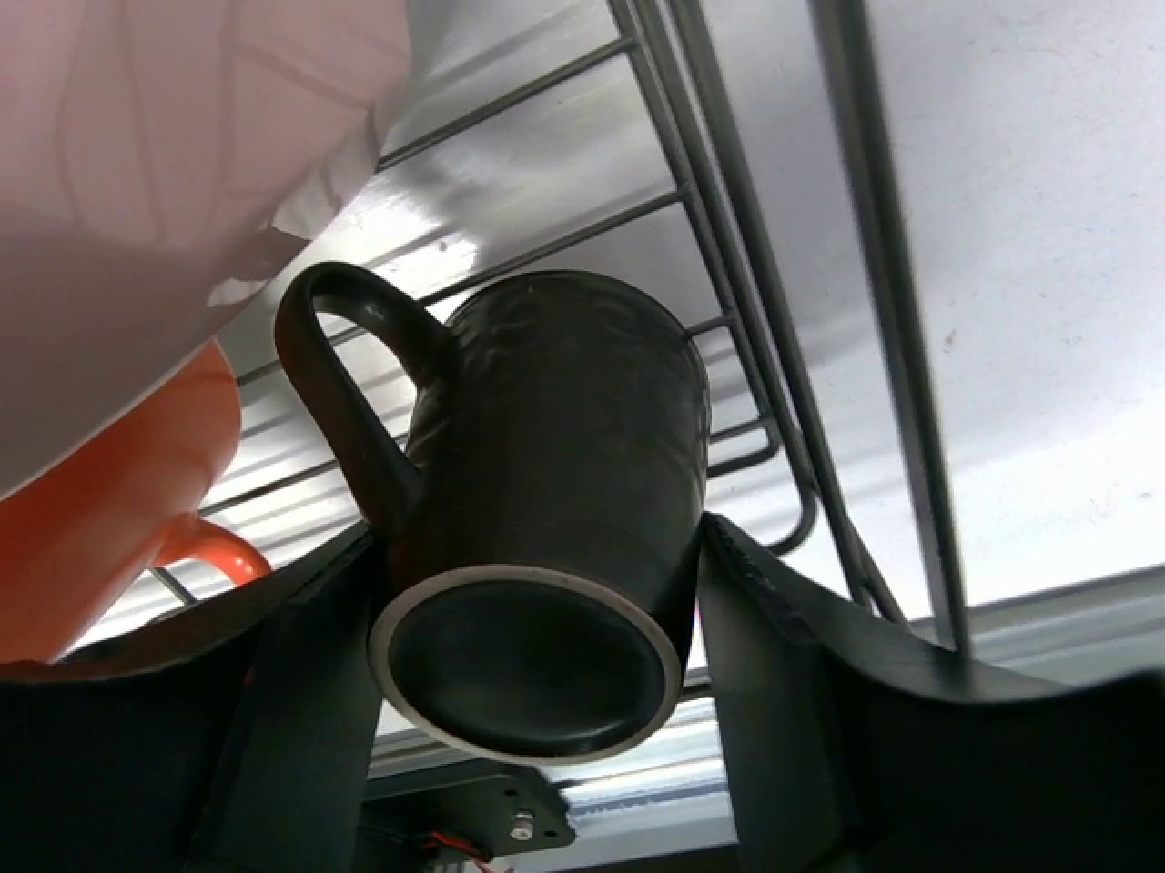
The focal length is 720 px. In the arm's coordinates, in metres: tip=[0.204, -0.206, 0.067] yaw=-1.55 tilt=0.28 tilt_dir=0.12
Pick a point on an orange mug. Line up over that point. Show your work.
Orange mug: at (111, 513)
Where the gripper would land: (551, 525)
Error right in the image ≈ -0.087 m
Error up in the image ≈ 0.007 m
Image right, in the arm's axes = (cos(yaw), sin(yaw)) = (cos(-1.55), sin(-1.55)) = (0.021, -1.000)
Image up, in the arm's axes = (-sin(yaw), cos(yaw)) = (1.000, 0.021)
Move = error right · image right + error up · image up = -0.087 · (0.021, -1.000) + 0.007 · (1.000, 0.021) = (0.005, 0.087) m
Target = tip + move = (0.204, -0.206) + (0.005, 0.087) = (0.209, -0.119) m
Length of the move = √(0.005² + 0.087²) = 0.087 m
Lined up to begin with (within 0.02 m)? 0.087 ≥ 0.02, so no
